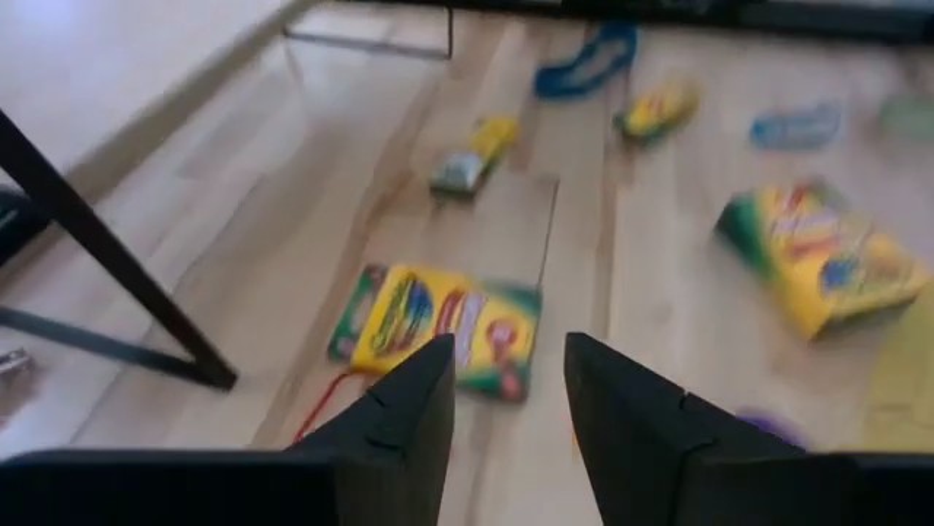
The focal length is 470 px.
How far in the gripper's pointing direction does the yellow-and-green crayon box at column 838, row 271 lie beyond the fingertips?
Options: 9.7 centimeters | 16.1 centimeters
16.1 centimeters
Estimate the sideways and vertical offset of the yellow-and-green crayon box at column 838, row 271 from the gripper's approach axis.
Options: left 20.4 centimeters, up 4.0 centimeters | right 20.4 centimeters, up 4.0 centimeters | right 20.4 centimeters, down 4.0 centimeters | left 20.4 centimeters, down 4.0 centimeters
right 20.4 centimeters, down 4.0 centimeters
